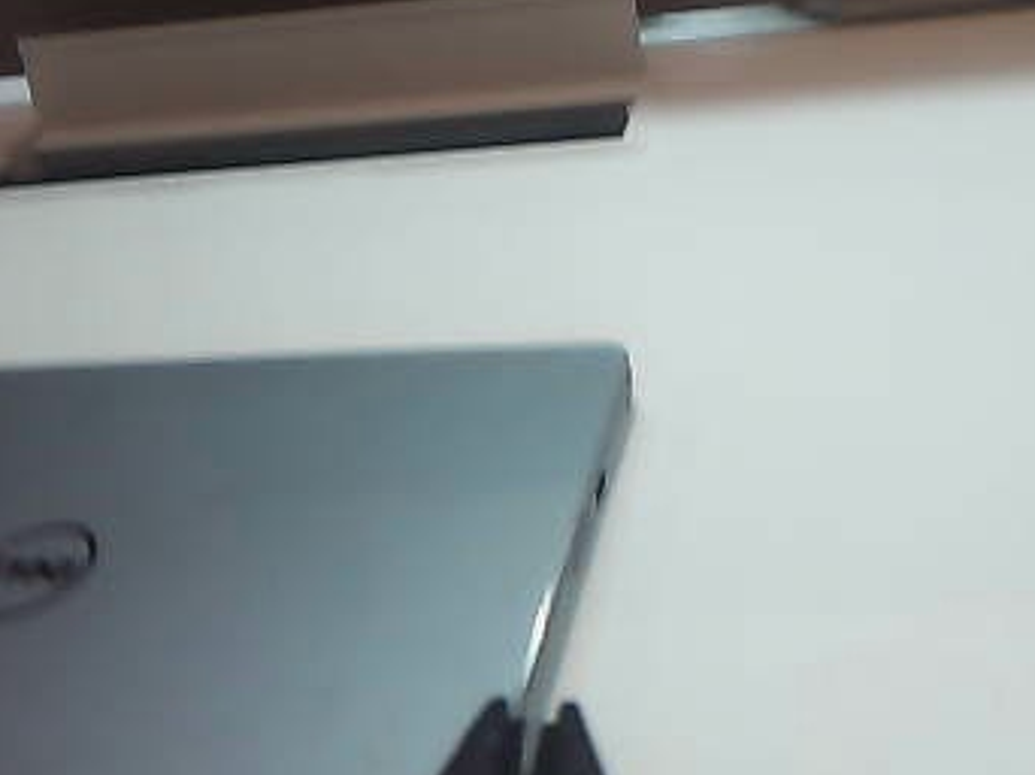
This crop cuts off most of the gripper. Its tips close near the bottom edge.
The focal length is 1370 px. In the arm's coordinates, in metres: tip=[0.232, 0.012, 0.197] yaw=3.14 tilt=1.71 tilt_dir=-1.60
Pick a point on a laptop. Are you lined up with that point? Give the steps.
Laptop: pixel (134, 670)
Where the gripper would land if it went straight down: below the image
Offset right in the image ≈ -0.155 m
Offset up in the image ≈ 0.214 m
Image right, in the arm's axes = (cos(yaw), sin(yaw)) = (cos(3.14), sin(3.14)) = (-1.000, 0.002)
Image up, in the arm's axes = (-sin(yaw), cos(yaw)) = (-0.002, -1.000)
Move = offset right × image right + offset up × image up = -0.155 × (-1.000, 0.002) + 0.214 × (-0.002, -1.000) = (0.155, -0.214) m
Goal = tip + move = (0.232, 0.012) + (0.155, -0.214) = (0.387, -0.202) m
Distance to move = √(0.155² + (-0.214)²) = 0.264 m
Lined up (within 0.02 m)? 0.264 ≥ 0.02, so no
